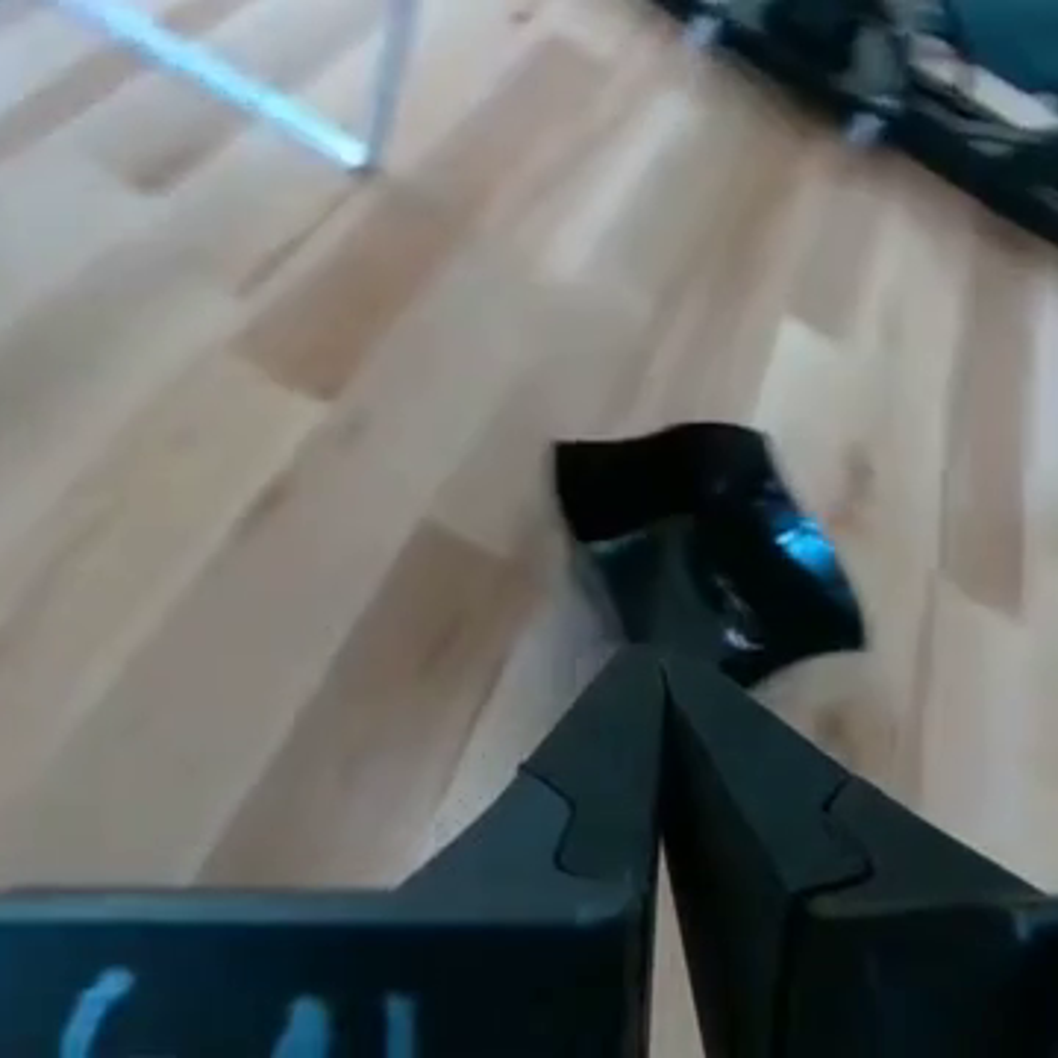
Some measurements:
[INFO] the glossy black wavy-edged mini plate - width (metres): 0.070
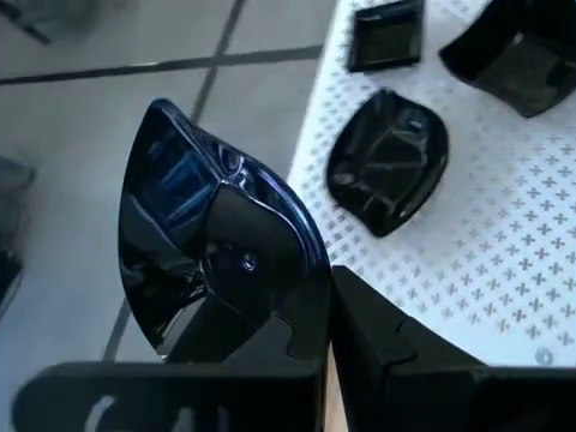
[INFO] the glossy black mini shaped plate near (388,161) - width (metres): 0.092
